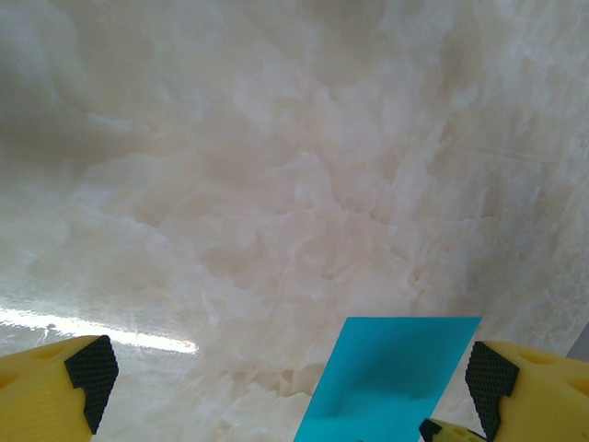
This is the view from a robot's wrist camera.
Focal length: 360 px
Question: Tell me how to nudge the arm so it's aiming right at the teal paper at [391, 366].
A: 3.2 in to the right; 6.3 in up
B: 3.2 in to the left; 6.3 in down
C: 3.2 in to the left; 6.3 in up
D: 3.2 in to the right; 6.3 in down
Answer: D: 3.2 in to the right; 6.3 in down

Question: how much further forward from fingertips to the teal paper at [391, 366]
A: 1.3 in
B: 11.8 in
C: 2.8 in
D: 5.7 in
Answer: D: 5.7 in

